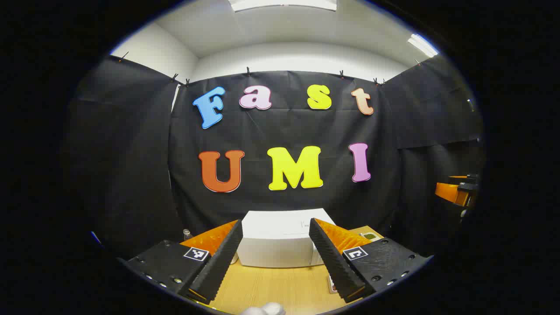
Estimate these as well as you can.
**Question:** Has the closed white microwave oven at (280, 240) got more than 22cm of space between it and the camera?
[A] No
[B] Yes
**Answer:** [B] Yes

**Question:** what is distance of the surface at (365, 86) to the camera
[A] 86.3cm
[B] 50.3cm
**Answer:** [A] 86.3cm

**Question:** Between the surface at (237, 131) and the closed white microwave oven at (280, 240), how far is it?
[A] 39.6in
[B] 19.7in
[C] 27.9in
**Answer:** [C] 27.9in

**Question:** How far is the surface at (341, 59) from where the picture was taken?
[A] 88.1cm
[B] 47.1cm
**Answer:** [A] 88.1cm

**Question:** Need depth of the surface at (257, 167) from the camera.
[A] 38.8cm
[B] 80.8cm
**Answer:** [B] 80.8cm

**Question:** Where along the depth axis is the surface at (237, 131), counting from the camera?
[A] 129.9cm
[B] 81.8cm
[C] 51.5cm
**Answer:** [B] 81.8cm

